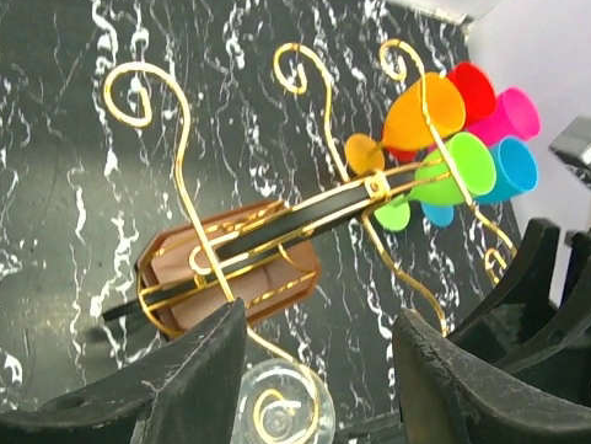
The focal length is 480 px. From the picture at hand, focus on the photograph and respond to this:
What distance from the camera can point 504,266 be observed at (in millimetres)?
828

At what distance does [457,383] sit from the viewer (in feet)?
0.27

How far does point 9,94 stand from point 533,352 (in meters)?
0.55

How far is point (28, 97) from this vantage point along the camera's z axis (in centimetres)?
53.1

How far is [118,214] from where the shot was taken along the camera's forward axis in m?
0.54

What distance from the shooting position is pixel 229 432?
12.2 cm

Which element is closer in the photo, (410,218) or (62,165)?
(62,165)

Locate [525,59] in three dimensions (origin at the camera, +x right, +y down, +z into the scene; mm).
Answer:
(453, -320, 937)

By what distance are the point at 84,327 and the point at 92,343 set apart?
0.059ft

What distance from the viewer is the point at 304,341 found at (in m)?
0.59

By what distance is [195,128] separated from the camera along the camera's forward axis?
620mm

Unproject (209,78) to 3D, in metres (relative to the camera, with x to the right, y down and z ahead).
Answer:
(-0.113, -0.189, 0.655)

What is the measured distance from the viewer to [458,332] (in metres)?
0.28

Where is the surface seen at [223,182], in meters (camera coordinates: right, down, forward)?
(-0.090, -0.049, 0.613)

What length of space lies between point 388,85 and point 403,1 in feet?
0.72

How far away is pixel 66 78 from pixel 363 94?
0.44 m

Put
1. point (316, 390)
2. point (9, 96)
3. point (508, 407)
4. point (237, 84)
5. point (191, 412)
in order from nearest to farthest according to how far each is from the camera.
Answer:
point (508, 407) → point (191, 412) → point (316, 390) → point (9, 96) → point (237, 84)

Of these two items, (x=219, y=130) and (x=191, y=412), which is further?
(x=219, y=130)

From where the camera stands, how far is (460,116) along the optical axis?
2.057 feet

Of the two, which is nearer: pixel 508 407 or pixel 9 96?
pixel 508 407

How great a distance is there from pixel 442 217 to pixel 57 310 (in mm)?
579

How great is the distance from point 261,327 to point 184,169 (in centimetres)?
21.5

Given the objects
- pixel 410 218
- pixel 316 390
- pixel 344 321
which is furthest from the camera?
pixel 410 218
